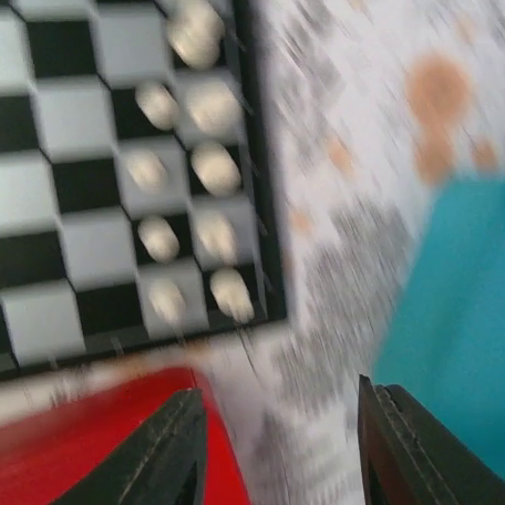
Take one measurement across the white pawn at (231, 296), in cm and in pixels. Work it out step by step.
Physical size: about 3.3 cm
Endpoints: (220, 270), (243, 323)
Apparent size = sqrt((243 - 220)^2 + (323 - 270)^2) = 58 px
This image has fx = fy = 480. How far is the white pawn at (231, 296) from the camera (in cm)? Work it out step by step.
Depth = focal length * physical size / apparent size = 480 * 3.3 / 58 = 27.3 cm
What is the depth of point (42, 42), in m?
0.215
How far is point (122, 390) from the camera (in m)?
0.254
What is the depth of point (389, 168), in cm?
29.6
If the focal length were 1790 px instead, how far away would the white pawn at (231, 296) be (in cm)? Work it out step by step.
Depth = focal length * physical size / apparent size = 1790 * 3.3 / 58 = 101.8 cm
